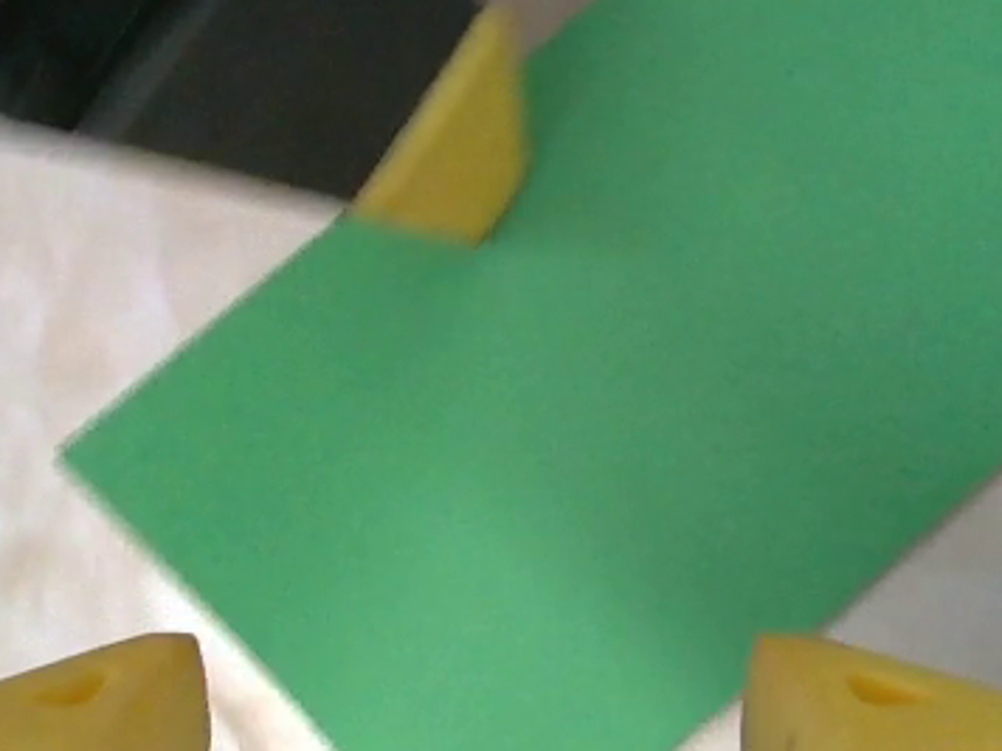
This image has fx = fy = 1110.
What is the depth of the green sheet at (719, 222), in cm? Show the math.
Real span ≈ 10.6 cm
Opposite edges: (561, 35), (959, 505)
Apparent span = √((959 - 561)² + (505 - 35)²) = 616 px
Depth = focal length × real span / apparent span = 1110 × 10.6 / 616 = 19.1 cm
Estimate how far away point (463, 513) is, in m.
0.190
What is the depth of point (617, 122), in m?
0.200
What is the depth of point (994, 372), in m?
0.167
